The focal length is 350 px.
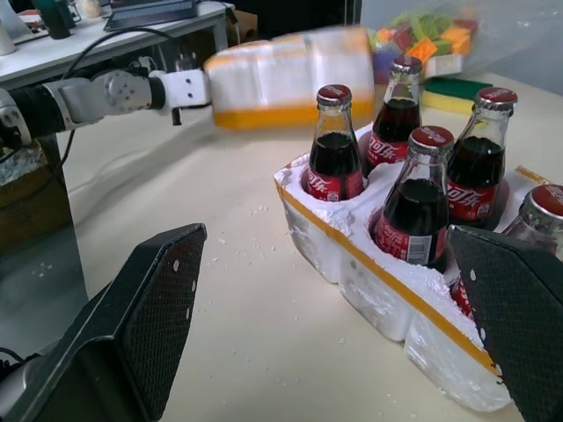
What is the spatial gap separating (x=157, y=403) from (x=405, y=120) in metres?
0.319

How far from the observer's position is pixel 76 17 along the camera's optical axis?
1299mm

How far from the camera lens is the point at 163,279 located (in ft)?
0.234

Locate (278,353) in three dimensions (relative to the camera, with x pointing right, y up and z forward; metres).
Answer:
(0.002, -0.128, 0.309)

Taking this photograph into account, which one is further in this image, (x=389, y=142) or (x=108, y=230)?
(x=108, y=230)

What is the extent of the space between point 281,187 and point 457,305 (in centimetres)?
16.9

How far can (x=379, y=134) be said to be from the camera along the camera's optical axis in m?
0.335

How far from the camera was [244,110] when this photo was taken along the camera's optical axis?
539 millimetres

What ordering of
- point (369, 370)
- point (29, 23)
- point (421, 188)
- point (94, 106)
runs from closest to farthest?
1. point (421, 188)
2. point (369, 370)
3. point (94, 106)
4. point (29, 23)

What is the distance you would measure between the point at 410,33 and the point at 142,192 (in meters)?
0.521

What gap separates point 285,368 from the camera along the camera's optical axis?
0.980 ft

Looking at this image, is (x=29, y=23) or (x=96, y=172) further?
(x=29, y=23)

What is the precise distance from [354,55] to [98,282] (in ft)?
1.512

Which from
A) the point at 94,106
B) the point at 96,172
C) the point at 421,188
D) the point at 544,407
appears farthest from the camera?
the point at 96,172

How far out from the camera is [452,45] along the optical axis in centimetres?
57.0

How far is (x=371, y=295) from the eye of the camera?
0.276 meters

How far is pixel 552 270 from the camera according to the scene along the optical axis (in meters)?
0.068

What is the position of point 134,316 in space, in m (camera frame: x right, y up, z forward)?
(-0.025, -0.019, 0.061)

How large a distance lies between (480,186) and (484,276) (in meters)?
0.207

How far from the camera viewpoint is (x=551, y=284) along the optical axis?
0.213ft

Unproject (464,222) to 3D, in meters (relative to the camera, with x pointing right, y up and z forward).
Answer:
(0.153, -0.010, 0.280)

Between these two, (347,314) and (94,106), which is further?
(94,106)

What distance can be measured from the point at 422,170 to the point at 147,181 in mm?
407
